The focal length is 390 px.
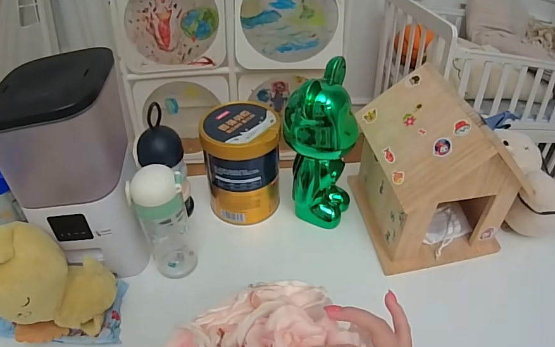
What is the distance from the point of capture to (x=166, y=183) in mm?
487

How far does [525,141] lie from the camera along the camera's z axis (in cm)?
65.5

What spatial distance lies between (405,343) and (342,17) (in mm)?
1503

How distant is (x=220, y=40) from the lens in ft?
5.163

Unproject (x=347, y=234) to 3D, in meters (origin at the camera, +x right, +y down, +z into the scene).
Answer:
(0.119, 0.104, 0.656)

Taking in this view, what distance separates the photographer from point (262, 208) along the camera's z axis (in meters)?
0.663

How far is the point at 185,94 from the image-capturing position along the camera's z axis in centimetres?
178.5

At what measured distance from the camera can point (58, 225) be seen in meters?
0.490

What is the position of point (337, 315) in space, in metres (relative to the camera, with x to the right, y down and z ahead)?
(0.045, 0.109, 0.284)

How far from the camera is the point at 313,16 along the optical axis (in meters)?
1.528

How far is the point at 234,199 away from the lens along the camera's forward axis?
641 millimetres

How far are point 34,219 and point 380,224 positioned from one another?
0.547 metres

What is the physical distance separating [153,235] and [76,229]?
11.4cm

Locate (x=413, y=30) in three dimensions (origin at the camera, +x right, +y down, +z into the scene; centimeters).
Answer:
(52.9, -56.9, 140.6)

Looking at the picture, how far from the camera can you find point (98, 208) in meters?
0.490

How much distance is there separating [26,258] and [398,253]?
0.535 m

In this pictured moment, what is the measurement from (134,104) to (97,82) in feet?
4.675
